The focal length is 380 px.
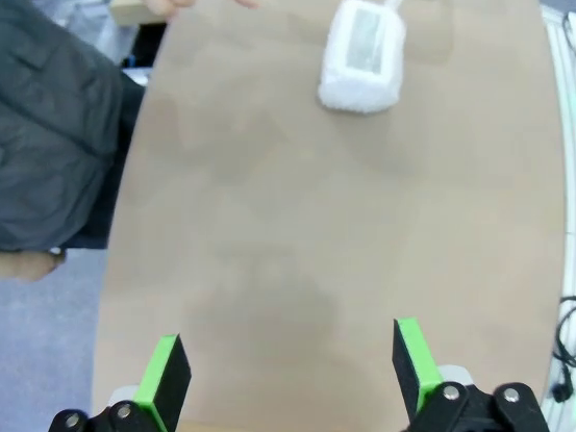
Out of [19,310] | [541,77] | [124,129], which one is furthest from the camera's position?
[19,310]

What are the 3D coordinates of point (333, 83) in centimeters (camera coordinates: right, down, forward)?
(5.2, -14.9, 40.7)

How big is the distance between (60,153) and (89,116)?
77 millimetres

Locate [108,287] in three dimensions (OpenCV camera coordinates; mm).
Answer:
(-226, 89, 434)

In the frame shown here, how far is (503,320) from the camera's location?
1.343 ft

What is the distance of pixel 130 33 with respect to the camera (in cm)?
148.6

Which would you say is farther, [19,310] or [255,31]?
[19,310]

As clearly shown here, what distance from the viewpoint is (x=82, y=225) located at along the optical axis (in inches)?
22.31

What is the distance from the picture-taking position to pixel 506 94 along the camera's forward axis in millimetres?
458

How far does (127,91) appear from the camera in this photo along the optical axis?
62.8cm

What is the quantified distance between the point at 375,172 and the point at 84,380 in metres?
1.469

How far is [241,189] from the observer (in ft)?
1.469

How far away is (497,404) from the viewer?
0.082m

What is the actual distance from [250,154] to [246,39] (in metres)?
0.174

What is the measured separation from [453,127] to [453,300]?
8.64 inches

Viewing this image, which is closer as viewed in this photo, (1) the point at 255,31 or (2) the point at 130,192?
(2) the point at 130,192

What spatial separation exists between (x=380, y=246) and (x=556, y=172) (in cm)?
28.8

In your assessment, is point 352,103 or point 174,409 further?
point 352,103

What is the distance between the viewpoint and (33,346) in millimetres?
1336

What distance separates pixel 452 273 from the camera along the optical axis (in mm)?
422

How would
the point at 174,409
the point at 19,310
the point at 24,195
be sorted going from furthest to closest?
the point at 19,310, the point at 24,195, the point at 174,409

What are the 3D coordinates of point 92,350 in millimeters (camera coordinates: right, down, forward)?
(-794, 539, 1324)

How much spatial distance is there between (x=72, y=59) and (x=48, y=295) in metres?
1.289
